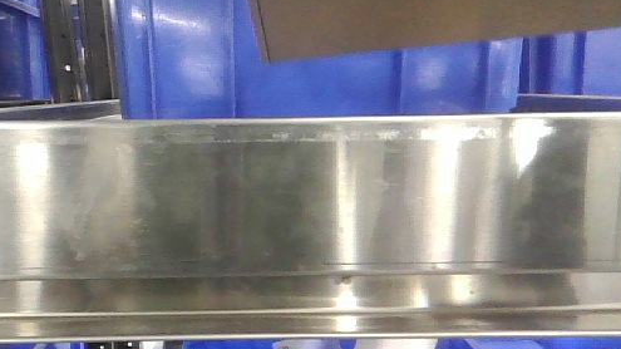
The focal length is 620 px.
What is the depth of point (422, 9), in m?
0.36
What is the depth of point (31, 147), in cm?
26.1
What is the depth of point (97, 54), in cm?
103.3
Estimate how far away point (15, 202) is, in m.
0.27
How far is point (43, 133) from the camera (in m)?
0.26
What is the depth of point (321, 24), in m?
0.38
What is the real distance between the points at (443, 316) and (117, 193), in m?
0.17
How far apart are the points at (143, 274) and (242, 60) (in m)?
0.29
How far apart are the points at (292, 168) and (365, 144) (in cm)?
3.2
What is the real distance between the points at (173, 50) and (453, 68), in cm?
22.9
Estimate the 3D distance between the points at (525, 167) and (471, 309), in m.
0.08
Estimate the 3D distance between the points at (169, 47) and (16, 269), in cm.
30.2
